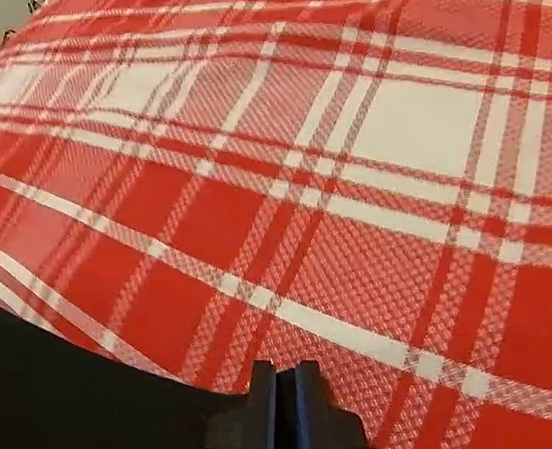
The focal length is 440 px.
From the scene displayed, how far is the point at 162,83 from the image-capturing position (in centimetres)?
23.0

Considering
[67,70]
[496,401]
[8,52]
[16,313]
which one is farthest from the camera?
[8,52]

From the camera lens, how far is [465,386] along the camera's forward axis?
0.103 metres

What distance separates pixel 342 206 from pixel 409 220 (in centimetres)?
2.4

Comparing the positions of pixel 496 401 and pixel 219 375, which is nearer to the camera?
pixel 496 401

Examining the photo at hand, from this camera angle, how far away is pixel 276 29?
21.8cm

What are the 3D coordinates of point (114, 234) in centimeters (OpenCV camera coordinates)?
(-7.0, 0.4, 18.2)

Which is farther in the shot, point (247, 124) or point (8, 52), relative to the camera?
point (8, 52)

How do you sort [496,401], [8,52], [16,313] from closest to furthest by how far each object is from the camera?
[496,401], [16,313], [8,52]

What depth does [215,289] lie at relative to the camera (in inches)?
5.92

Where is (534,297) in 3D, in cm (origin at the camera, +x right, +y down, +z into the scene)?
(7.2, 1.9, 10.7)

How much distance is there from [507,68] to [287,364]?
138 millimetres

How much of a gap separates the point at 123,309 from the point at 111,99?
13.8 centimetres

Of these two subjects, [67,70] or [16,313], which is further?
[67,70]

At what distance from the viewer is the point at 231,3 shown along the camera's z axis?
25.3 centimetres

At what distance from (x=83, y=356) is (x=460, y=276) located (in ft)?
0.434

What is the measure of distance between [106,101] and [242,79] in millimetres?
92

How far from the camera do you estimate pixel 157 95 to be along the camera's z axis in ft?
0.738

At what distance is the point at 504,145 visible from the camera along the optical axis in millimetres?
135

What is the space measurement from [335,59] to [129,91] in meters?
0.120

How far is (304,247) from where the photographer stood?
0.146 metres

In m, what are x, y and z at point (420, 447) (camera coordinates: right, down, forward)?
(0.038, 0.057, 0.099)

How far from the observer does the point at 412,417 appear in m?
0.105
